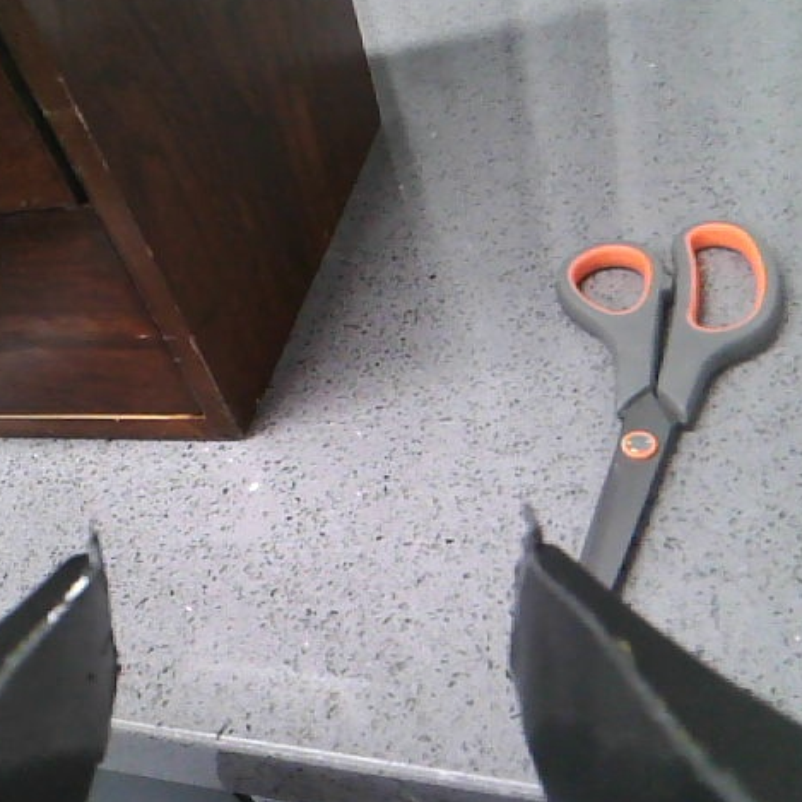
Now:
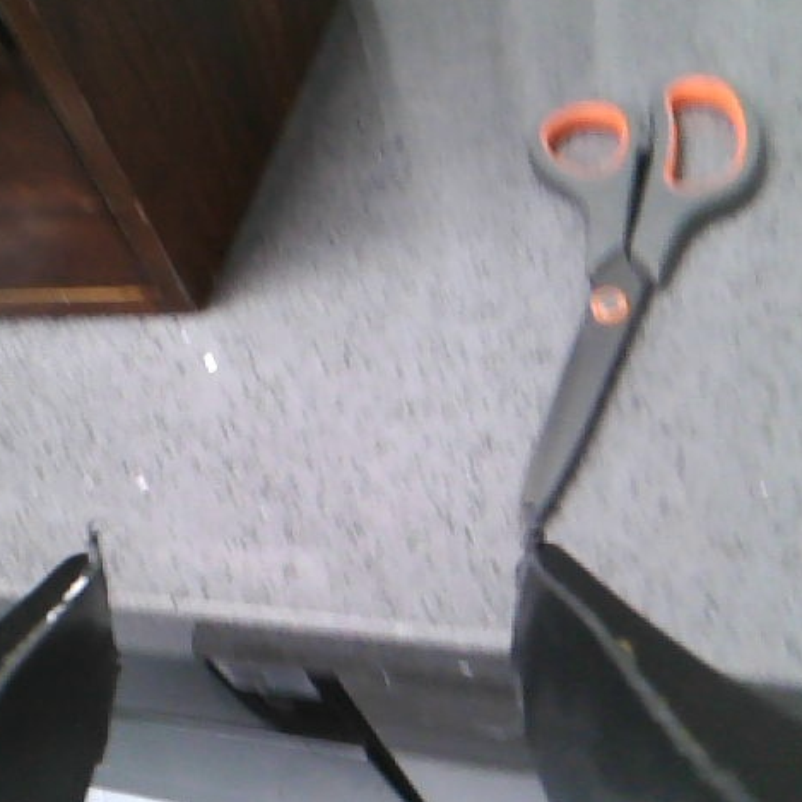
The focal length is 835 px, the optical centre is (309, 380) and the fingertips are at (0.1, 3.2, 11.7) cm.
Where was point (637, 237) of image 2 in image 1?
[664, 376]
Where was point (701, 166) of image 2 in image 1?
[724, 308]
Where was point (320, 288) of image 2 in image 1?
[359, 416]
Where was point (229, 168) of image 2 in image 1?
[274, 299]
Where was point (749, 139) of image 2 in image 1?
[768, 283]
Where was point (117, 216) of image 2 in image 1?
[168, 342]
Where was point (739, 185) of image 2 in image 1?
[760, 329]
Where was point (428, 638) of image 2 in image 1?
[469, 779]
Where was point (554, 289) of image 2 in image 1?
[585, 425]
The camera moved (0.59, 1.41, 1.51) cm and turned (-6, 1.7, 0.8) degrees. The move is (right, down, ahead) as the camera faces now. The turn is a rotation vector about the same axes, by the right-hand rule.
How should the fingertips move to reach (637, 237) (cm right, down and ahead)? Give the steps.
Match in image 1: (664, 376)
Lens distortion: small
With the camera's turn undone = (664, 376) rotated by (6, -1.7, -0.8) degrees = (637, 284)
Shift in y = 284 − 237 = 47 px
Pixels from centre = 284 − 380 = -96 px
Depth = (focal length × move down − pixels from centre × move ahead) ÷ shift = (835 × 1.41 − (-96) × 1.51) ÷ 47 = (1177.35 − (-144.96)) ÷ 47 = 1322.31 ÷ 47 = 28.1 cm
Right of the camera = (x − centre x) × depth ÷ focal length = (637 − 309) × 28.1 ÷ 835 = 11.0 cm
Down from the camera = (y − centre y) × depth ÷ focal length = (237 − 380) × 28.1 ÷ 835 = -4.8 cm
From the fingertips = (right, down, depth) − fingertips = (11.0, -4.8, 28.1) − (0.1, 3.2, 11.7) = (10.9, -8.0, 16.4) cm
Between the fingers? no
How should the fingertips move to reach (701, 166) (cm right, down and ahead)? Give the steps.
Match in image 1: (724, 308)
Lens distortion: small
With the camera's turn undone = (724, 308) rotated by (6, -1.7, -0.8) degrees = (698, 215)
Shift in y = 215 − 166 = 49 px
Pixels from centre = 215 − 380 = -165 px
Depth = (focal length × move down − pixels from centre × move ahead) ÷ shift = (835 × 1.41 − (-165) × 1.51) ÷ 49 = (1177.35 − (-249.15)) ÷ 49 = 1426.5 ÷ 49 = 29.1 cm
Right of the camera = (x − centre x) × depth ÷ focal length = (701 − 309) × 29.1 ÷ 835 = 13.7 cm
Down from the camera = (y − centre y) × depth ÷ focal length = (166 − 380) × 29.1 ÷ 835 = -7.5 cm
From the fingertips = (right, down, depth) − fingertips = (13.7, -7.5, 29.1) − (0.1, 3.2, 11.7) = (13.6, -10.7, 17.4) cm
Between the fingers? no
